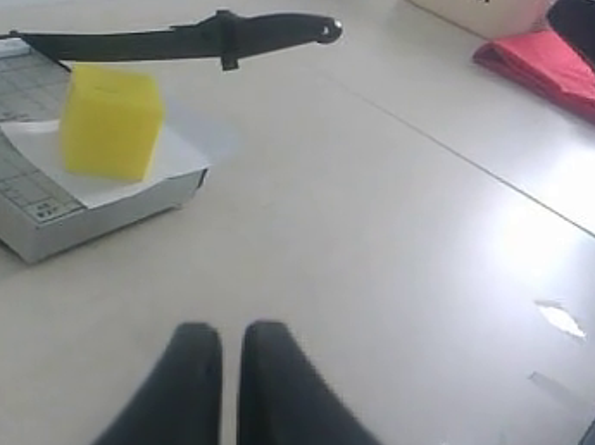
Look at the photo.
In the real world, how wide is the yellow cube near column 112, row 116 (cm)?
7.1 cm.
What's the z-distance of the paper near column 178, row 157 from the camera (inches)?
26.6 in.
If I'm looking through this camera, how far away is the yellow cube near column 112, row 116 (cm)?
59.3 cm.
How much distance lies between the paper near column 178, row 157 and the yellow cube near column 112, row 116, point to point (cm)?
9.6 cm.
